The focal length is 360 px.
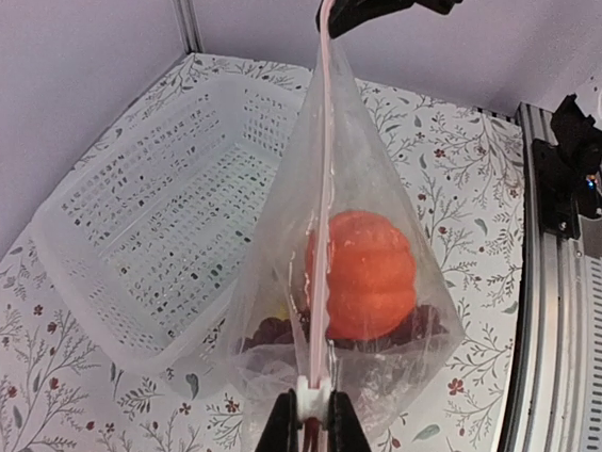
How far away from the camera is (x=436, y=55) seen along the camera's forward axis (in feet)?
1.97

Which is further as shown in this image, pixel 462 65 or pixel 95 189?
pixel 462 65

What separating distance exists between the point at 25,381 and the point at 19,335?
0.217ft

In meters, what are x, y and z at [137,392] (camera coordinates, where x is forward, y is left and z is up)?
(0.339, 0.177, -0.180)

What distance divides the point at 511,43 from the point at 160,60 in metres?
0.70

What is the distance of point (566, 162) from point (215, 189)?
502mm

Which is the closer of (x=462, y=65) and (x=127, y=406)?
(x=127, y=406)

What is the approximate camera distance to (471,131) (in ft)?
1.81

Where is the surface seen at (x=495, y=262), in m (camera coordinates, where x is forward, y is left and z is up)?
(0.411, -0.245, -0.047)

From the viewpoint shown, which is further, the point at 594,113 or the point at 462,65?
the point at 462,65

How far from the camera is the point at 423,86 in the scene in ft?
2.17

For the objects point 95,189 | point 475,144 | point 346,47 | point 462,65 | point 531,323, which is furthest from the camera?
point 346,47

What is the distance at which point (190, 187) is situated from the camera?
0.49 meters

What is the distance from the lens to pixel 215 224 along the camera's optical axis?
0.46m

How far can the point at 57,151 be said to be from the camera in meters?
0.52

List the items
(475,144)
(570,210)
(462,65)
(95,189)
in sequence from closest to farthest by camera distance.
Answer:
(95,189) < (570,210) < (475,144) < (462,65)

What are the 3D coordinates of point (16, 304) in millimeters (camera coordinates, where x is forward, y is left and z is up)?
(397, 401, -110)

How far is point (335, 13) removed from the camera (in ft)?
0.54

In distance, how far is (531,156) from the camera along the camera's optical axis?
51.3 centimetres

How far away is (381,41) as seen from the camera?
61.5cm

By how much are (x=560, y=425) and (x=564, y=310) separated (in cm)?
14.5

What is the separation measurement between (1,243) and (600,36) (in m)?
1.07

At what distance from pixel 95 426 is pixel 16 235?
1.154 feet
